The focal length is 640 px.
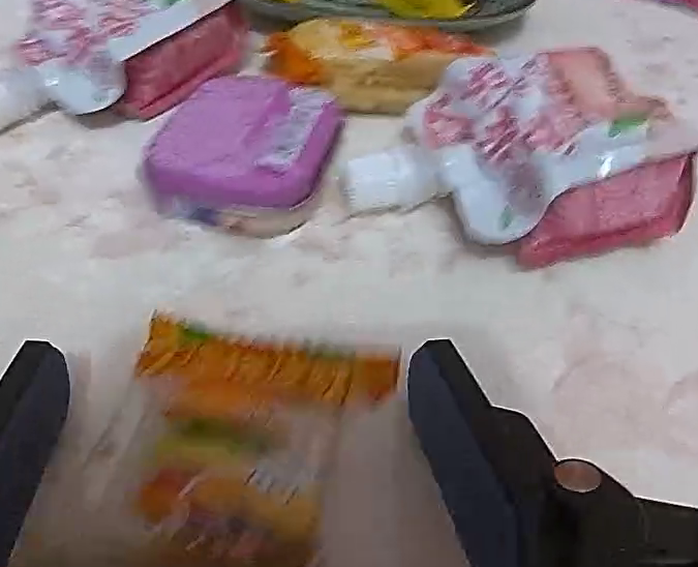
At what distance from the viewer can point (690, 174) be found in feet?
0.498

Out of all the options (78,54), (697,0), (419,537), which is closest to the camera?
(419,537)

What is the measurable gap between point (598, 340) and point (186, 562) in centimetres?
10.3

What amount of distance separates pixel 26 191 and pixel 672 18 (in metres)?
0.350

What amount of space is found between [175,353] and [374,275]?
5.3cm

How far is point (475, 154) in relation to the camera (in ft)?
0.537

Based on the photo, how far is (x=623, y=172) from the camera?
0.471ft

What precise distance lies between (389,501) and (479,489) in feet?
0.101

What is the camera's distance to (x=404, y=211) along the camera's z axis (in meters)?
0.173

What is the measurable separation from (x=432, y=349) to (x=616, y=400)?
0.169ft

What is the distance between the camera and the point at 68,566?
97 millimetres

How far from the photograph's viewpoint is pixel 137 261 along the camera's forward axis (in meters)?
0.150

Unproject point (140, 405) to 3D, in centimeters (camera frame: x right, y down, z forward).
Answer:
(-4.1, 2.5, 12.0)

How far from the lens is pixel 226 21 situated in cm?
20.4

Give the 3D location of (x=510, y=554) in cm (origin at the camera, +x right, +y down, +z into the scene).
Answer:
(2.2, 3.5, 7.5)

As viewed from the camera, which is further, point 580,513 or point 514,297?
point 514,297

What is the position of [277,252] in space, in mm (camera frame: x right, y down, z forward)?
(-18, -8, 158)

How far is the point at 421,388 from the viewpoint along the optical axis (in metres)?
0.116

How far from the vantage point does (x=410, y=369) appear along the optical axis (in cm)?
12.8

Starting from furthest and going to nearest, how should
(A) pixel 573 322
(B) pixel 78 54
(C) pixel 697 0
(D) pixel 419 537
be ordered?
(C) pixel 697 0 → (B) pixel 78 54 → (A) pixel 573 322 → (D) pixel 419 537

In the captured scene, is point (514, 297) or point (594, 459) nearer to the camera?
point (594, 459)

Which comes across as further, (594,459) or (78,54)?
(78,54)

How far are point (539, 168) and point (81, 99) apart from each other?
0.139 meters
